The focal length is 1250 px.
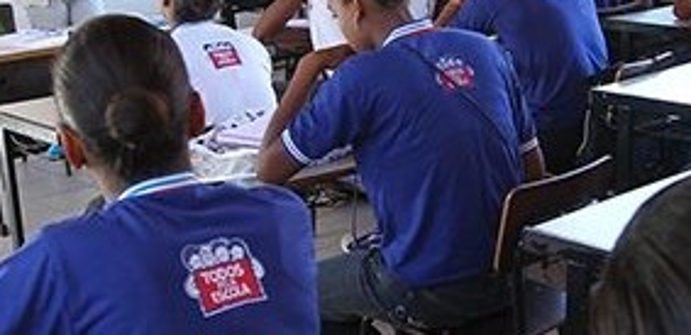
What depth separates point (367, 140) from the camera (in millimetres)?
2695

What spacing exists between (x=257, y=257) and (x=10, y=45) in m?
3.57

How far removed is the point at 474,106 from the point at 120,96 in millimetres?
1174

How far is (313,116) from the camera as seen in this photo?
8.80ft

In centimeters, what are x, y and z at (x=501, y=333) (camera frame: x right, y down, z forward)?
(33, 35, 267)

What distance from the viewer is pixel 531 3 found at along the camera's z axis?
4010 millimetres

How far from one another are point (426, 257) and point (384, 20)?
1.78 ft

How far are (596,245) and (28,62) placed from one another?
314 cm

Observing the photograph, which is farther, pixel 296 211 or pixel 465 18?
pixel 465 18

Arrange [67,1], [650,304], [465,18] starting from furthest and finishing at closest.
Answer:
1. [67,1]
2. [465,18]
3. [650,304]

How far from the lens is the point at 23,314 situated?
150 centimetres

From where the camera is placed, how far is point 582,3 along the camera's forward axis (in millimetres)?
4156

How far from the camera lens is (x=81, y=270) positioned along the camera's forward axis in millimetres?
1510

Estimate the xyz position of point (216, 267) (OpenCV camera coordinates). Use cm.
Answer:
(-16, 13, 159)

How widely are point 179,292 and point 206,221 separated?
0.35 ft

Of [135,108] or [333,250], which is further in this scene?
[333,250]

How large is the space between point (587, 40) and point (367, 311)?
1.67 metres

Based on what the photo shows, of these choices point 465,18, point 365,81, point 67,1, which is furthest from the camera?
point 67,1

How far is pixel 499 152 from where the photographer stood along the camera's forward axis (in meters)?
2.73

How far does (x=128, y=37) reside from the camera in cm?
172

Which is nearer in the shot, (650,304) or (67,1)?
(650,304)

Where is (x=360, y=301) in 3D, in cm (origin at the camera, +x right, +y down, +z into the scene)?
(3, 30, 283)

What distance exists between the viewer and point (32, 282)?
1501 mm
